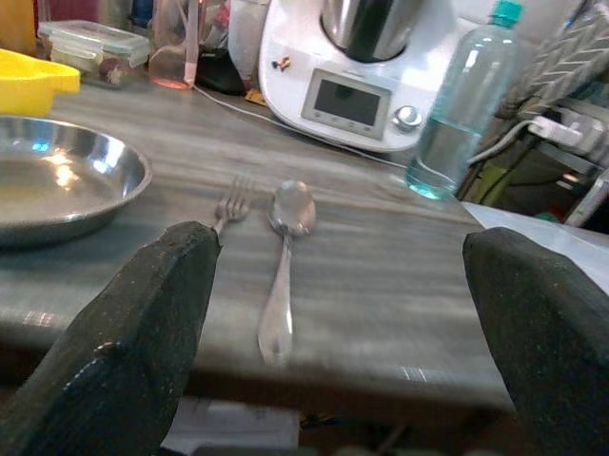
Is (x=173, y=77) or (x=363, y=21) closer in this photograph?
(x=363, y=21)

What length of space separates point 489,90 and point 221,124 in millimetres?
343

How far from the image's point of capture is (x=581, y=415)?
62mm

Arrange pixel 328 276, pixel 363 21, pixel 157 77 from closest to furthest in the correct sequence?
1. pixel 328 276
2. pixel 363 21
3. pixel 157 77

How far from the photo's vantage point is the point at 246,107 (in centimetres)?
64.8

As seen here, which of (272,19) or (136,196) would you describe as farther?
(272,19)

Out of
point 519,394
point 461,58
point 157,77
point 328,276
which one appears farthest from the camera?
point 157,77

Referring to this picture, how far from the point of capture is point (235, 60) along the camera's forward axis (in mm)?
710

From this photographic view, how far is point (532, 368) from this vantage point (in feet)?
0.243

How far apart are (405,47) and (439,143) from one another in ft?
0.771

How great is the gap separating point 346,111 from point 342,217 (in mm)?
254

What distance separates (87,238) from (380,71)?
50.1 cm

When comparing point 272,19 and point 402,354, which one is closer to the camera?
point 402,354

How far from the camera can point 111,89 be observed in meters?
0.529

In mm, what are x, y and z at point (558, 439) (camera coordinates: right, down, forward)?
(45, 38, 67)

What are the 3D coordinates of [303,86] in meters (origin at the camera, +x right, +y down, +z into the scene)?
(-0.003, -0.201, 0.566)

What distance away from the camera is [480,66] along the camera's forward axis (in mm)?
432

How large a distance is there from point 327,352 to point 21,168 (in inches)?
9.99

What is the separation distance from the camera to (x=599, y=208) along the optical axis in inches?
23.08

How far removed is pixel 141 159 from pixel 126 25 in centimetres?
55.0

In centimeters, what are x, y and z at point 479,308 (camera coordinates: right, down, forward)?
(4.5, 2.2, 9.8)

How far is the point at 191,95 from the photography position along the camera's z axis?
24.38 inches

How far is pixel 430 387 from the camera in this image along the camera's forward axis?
0.710 ft
